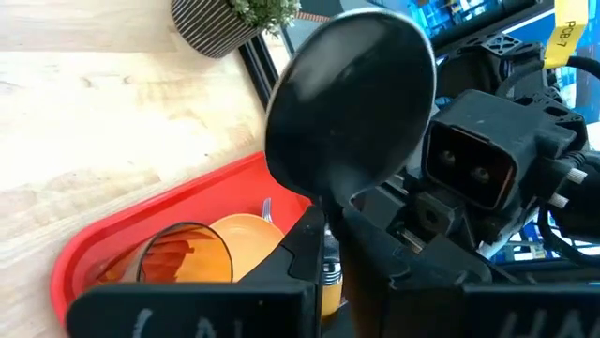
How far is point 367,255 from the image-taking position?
70 mm

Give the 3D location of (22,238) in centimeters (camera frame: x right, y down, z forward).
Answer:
(-27.4, 6.6, 29.4)

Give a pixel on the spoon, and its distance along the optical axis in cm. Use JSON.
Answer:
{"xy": [352, 104], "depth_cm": 9.9}

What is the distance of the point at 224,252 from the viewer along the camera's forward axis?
288mm

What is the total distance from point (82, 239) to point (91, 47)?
248mm

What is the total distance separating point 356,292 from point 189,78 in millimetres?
505

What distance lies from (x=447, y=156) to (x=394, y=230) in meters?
0.05

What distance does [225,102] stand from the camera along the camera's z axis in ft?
1.81

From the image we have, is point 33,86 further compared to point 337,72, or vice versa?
point 33,86

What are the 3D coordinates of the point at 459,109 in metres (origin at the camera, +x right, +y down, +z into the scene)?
(0.081, -0.032, 0.155)

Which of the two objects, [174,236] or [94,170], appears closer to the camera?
[174,236]

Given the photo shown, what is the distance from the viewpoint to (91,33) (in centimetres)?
39.5

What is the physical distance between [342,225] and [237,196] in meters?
0.44

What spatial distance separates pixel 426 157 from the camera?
0.17 m

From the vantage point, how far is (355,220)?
0.299ft

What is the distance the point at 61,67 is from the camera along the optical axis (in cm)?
35.8

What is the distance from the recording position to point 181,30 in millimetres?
507

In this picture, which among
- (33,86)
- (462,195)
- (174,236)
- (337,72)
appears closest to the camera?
(337,72)
